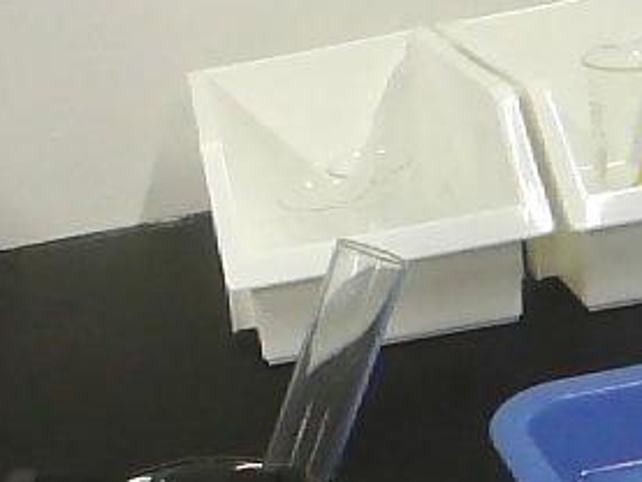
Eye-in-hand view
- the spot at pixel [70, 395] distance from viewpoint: 57 cm
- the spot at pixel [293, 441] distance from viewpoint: 29 cm
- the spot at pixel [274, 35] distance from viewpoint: 78 cm
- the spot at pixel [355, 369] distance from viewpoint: 28 cm
